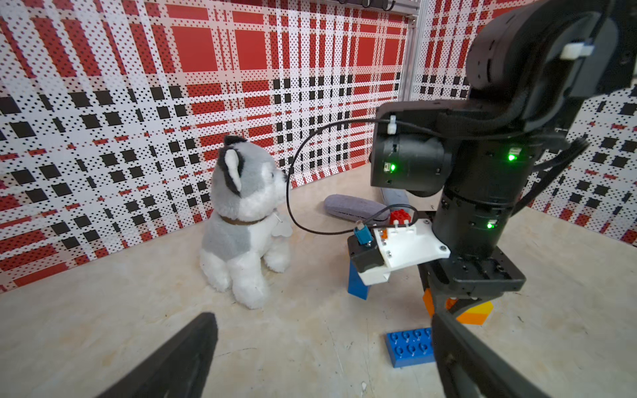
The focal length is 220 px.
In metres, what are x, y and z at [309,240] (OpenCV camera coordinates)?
(-0.026, 0.090, 0.484)

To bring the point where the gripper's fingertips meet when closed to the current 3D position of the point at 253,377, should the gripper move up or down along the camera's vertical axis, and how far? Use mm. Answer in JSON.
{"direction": "down", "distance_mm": 160}

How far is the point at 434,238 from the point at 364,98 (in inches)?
25.70

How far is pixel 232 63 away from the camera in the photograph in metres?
0.488

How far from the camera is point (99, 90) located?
0.378 m

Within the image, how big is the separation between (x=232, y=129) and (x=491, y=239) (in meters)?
0.540

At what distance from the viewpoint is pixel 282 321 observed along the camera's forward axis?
0.335m

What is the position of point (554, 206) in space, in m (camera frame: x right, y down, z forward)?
(0.638, 0.026, 0.612)

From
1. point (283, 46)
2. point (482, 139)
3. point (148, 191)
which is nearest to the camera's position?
point (482, 139)

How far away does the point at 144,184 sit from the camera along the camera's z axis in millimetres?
475

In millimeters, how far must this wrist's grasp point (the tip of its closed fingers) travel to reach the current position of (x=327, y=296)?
295

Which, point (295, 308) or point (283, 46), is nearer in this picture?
point (295, 308)

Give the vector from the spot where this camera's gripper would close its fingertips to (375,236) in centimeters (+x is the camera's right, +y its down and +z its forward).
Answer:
(5.6, -1.1, 13.9)

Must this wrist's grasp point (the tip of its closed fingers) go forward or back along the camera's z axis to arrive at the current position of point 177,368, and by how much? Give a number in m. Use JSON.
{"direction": "back", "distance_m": 0.021}

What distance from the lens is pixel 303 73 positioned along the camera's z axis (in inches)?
23.71

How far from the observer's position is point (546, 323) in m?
0.333

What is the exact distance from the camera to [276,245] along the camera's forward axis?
40.3 cm

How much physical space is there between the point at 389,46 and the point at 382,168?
746 millimetres

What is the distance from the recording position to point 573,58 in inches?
4.85

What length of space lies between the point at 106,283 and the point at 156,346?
182 millimetres

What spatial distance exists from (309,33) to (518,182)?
576 mm

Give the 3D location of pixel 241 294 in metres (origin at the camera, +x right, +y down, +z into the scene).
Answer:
(-0.123, 0.139, 0.339)

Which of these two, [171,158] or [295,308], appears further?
[171,158]

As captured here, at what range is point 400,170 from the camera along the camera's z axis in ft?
0.591

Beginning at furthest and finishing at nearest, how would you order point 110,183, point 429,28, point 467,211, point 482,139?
point 429,28, point 110,183, point 467,211, point 482,139

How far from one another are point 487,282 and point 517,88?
0.145 meters

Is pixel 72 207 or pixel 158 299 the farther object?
pixel 72 207
